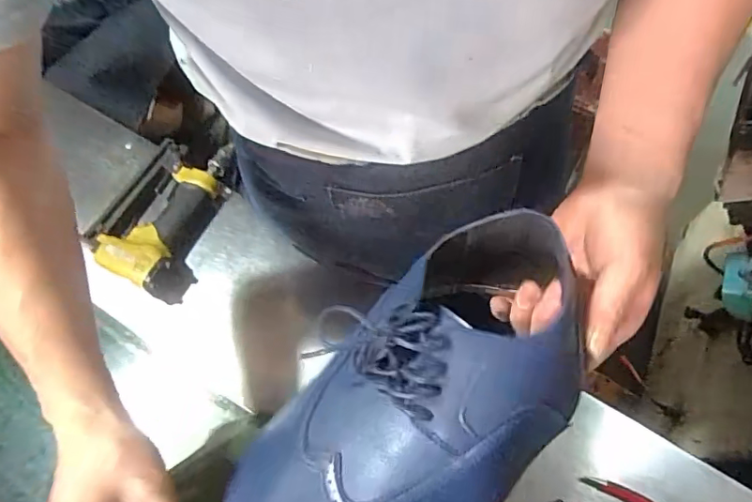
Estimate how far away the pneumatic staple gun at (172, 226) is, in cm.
65.8
